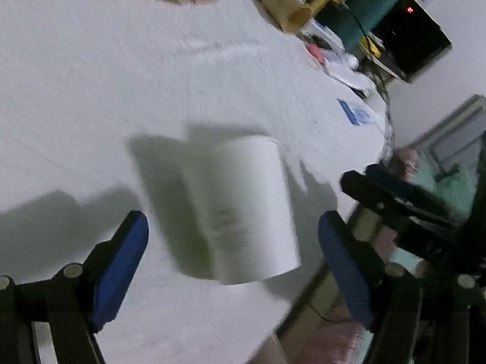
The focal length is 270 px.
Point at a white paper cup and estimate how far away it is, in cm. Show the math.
Position in the image: (236, 184)
Edge pixels: (197, 222), (289, 199)
Size in pixels = √((289 − 197)² + (222 − 199)²) = 95 px
True size ≈ 6.0 cm
Depth = focal length × true size / size in pixels = 270 × 6.0 / 95 = 17.1 cm
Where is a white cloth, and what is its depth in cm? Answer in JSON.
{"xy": [43, 116], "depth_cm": 16.7}
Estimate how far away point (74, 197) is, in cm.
15.4
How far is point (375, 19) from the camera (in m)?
0.96
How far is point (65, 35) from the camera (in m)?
0.22
